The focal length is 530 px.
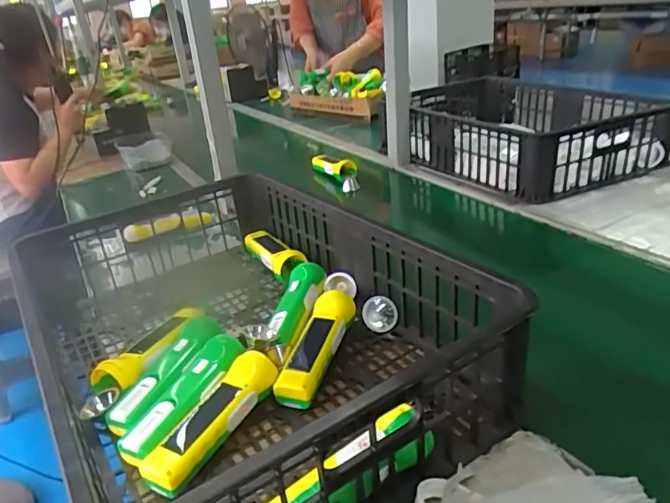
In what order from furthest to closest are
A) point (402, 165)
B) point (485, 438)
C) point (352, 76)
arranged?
point (352, 76)
point (402, 165)
point (485, 438)

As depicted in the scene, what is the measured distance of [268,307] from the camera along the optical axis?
0.742 metres

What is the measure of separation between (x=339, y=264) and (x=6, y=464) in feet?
4.452

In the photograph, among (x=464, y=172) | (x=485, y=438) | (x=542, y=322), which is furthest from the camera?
(x=464, y=172)

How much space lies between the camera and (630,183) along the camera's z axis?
1071mm

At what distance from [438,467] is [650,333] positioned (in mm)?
490

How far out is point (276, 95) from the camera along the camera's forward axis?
8.058 feet

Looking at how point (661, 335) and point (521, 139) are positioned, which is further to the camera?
point (521, 139)

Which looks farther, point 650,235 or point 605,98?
point 605,98

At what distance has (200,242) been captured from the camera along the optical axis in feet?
3.284

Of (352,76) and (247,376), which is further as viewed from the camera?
(352,76)

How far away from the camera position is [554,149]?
985 mm

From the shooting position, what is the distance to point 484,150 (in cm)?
111.4

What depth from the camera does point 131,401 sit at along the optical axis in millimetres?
544

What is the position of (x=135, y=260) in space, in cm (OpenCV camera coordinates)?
(-36.2, 1.7, 94.7)

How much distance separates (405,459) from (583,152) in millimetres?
788

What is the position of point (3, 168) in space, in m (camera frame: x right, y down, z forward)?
(-0.955, -0.239, 1.496)

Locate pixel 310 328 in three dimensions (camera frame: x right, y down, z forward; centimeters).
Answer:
(-3.0, 9.2, 63.3)

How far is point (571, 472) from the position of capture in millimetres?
464

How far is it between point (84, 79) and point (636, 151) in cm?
245.0

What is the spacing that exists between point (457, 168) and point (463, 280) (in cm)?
69.4

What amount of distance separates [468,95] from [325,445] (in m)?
1.497

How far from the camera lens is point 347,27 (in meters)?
2.273
